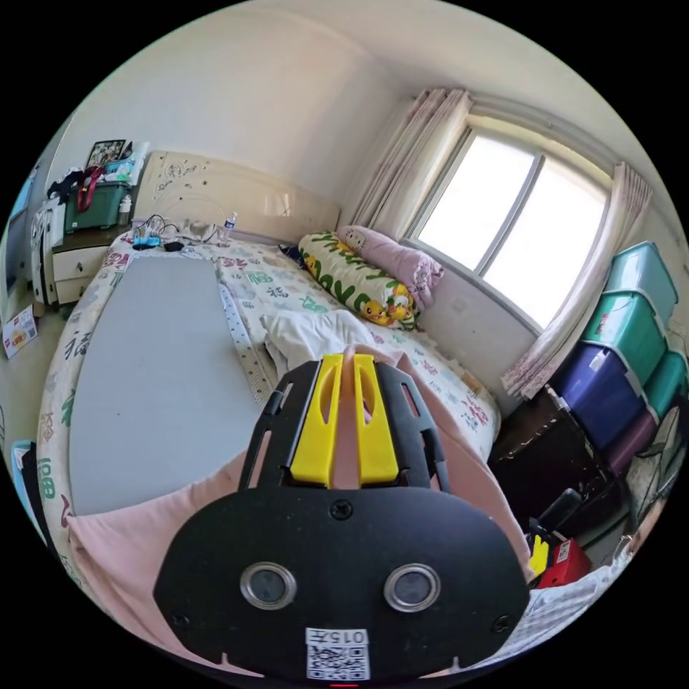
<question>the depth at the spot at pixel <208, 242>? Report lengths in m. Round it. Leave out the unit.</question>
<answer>1.3</answer>
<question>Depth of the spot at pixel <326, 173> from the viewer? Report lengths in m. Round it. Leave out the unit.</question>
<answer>1.9</answer>
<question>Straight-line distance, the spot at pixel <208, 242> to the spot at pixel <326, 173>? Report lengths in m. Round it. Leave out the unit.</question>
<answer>1.6</answer>
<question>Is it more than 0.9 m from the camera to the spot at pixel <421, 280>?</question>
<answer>yep</answer>
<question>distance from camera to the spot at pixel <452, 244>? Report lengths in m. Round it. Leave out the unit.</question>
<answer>1.7</answer>
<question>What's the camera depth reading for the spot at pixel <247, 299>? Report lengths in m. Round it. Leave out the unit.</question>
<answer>0.9</answer>
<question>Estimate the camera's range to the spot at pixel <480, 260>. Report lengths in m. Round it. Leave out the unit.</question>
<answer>1.6</answer>
